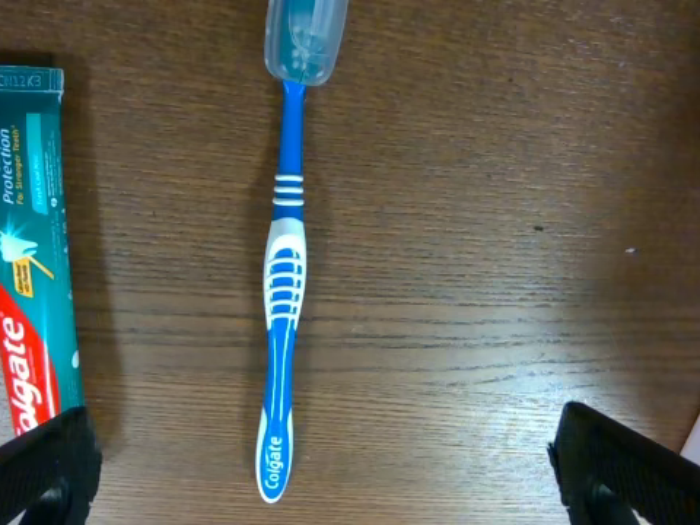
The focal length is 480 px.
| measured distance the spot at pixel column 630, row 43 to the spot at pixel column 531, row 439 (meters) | 0.147 |
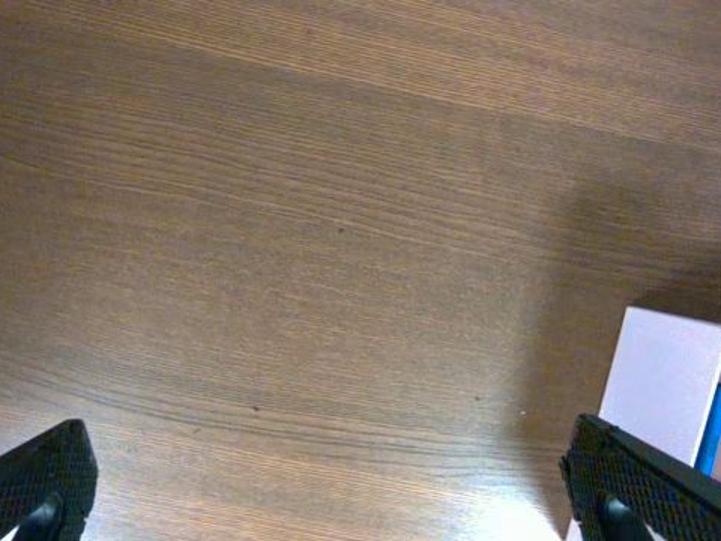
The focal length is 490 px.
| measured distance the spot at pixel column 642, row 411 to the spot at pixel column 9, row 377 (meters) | 0.449 |
